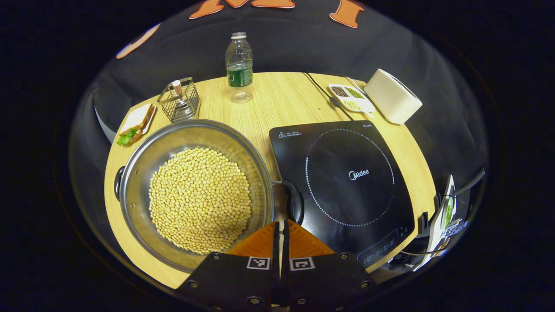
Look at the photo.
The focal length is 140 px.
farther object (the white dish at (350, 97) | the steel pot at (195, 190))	the white dish
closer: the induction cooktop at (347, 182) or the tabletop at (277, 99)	the induction cooktop
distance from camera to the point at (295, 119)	12.1 in
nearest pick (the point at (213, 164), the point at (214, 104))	the point at (213, 164)
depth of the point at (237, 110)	12.1 in
